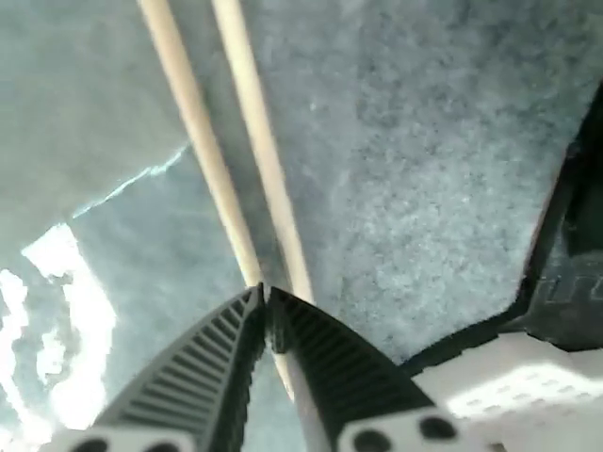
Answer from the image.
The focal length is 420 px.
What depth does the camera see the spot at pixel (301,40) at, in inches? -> roughly 4 inches
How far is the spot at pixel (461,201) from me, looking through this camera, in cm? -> roughly 12 centimetres
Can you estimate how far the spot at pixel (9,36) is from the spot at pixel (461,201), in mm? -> roughly 119 millimetres
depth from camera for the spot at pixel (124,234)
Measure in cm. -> roughly 12 centimetres
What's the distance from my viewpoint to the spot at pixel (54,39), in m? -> roughly 0.09 metres
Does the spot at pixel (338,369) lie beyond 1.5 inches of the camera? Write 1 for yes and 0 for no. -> 1
